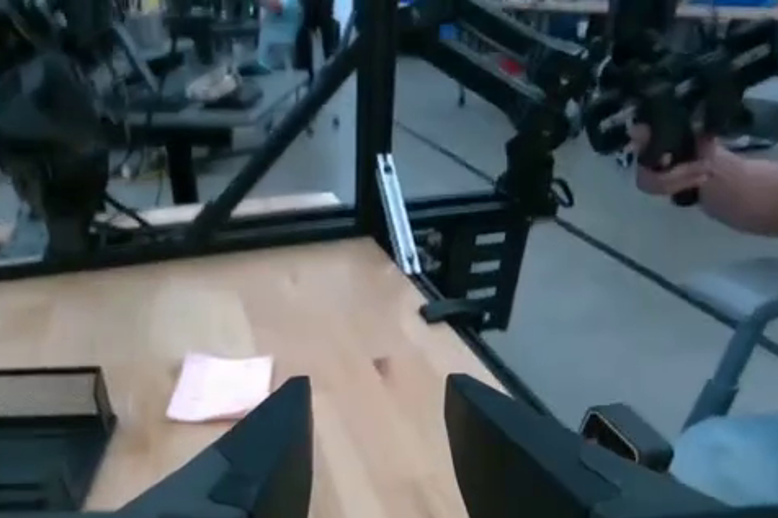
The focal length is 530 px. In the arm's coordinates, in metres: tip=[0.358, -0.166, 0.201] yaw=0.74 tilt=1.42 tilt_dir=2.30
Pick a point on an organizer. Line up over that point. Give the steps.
Organizer: pixel (18, 445)
Going straight down, the gripper lands: below the picture
Gap right in the picture ≈ -0.224 m
Gap up in the picture ≈ 0.189 m
Picture right, in the arm's axes = (cos(yaw), sin(yaw)) = (cos(0.74), sin(0.74)) = (0.738, 0.674)
Picture up, in the arm's axes = (-sin(yaw), cos(yaw)) = (-0.674, 0.738)
Move = gap right × picture right + gap up × picture up = -0.224 × (0.738, 0.674) + 0.189 × (-0.674, 0.738) = (-0.293, -0.011) m
Target = tip + move = (0.358, -0.166) + (-0.293, -0.011) = (0.065, -0.177) m
Distance to move = √((-0.293)² + (-0.011)²) = 0.293 m
Lined up before the move (within 0.02 m)? 0.293 ≥ 0.02, so no
